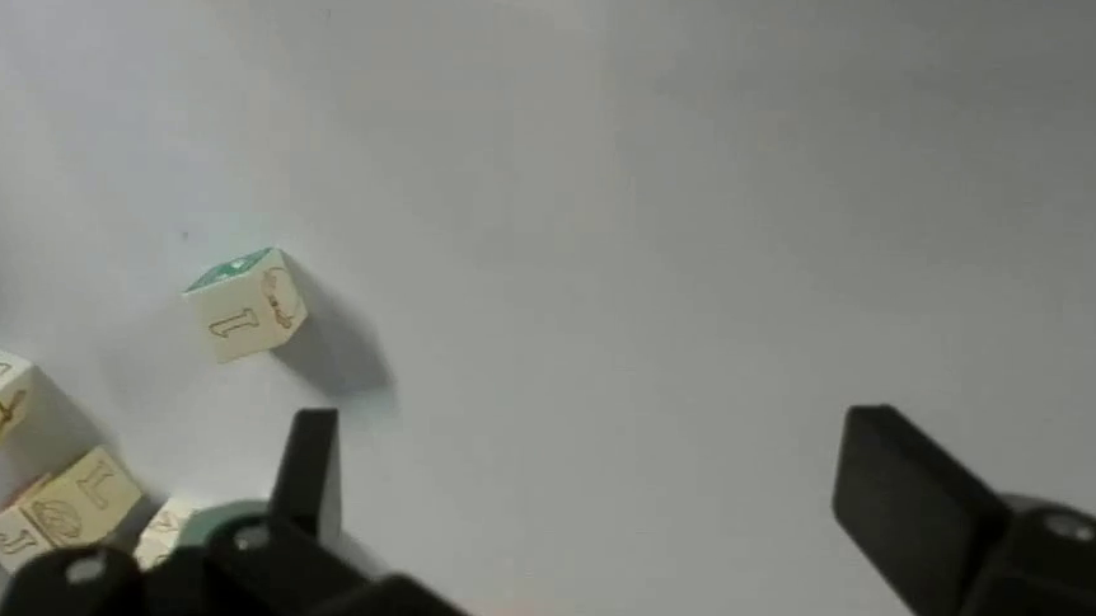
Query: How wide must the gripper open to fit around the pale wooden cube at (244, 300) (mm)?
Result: 38 mm
